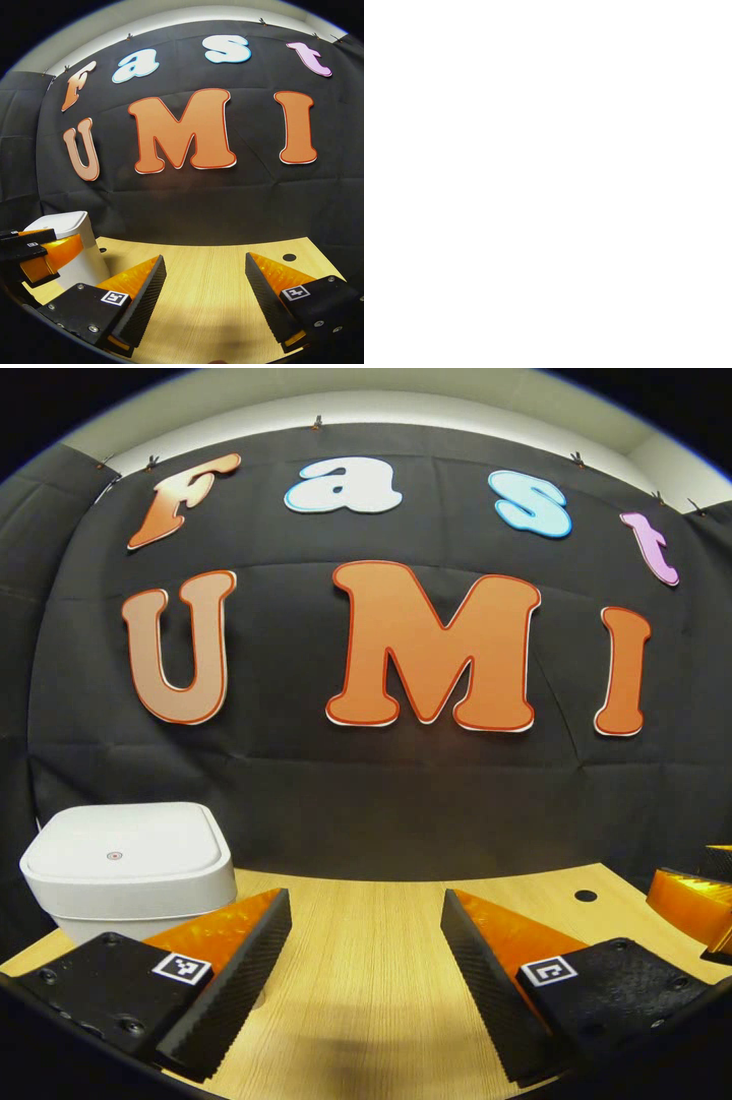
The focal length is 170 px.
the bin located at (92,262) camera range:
351 mm
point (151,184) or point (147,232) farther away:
point (147,232)
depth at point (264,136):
437 mm
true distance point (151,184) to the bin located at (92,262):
364 mm
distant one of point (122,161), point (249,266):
point (122,161)
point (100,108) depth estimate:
565 mm
